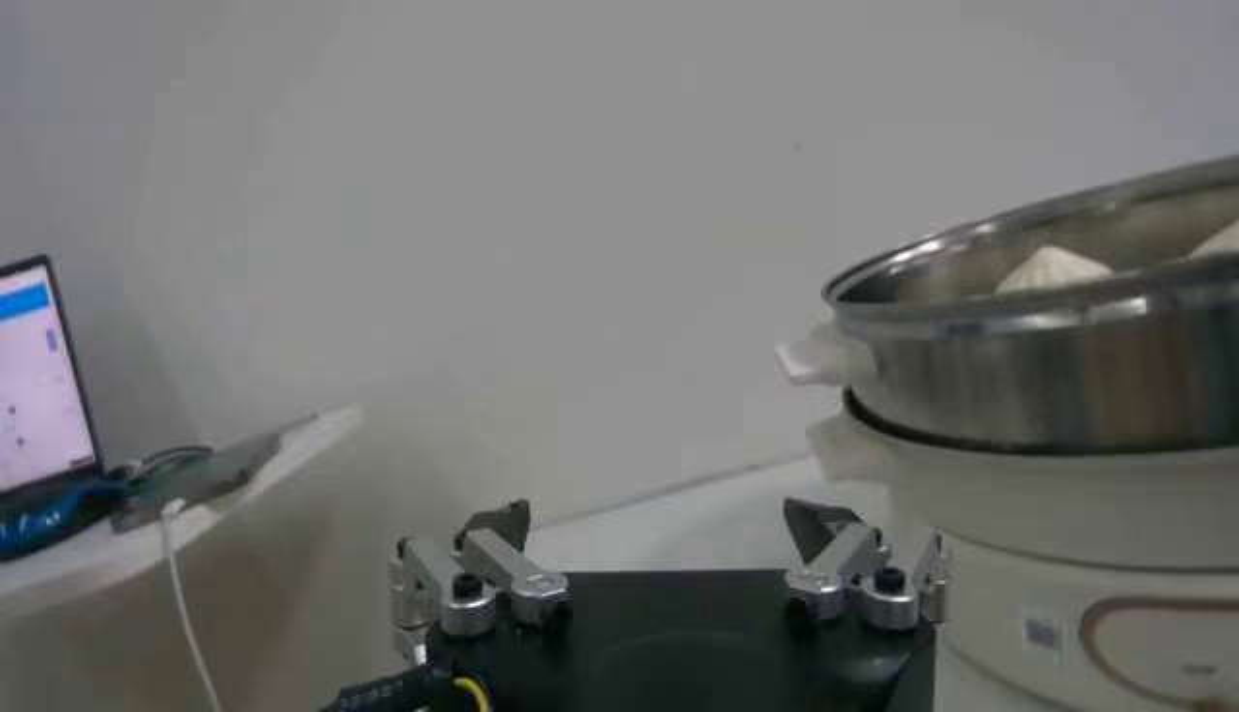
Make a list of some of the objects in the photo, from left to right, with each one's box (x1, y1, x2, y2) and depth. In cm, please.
1. laptop: [0, 255, 105, 557]; 66.7 cm
2. white electric steamer pot: [778, 157, 1239, 712]; 25.8 cm

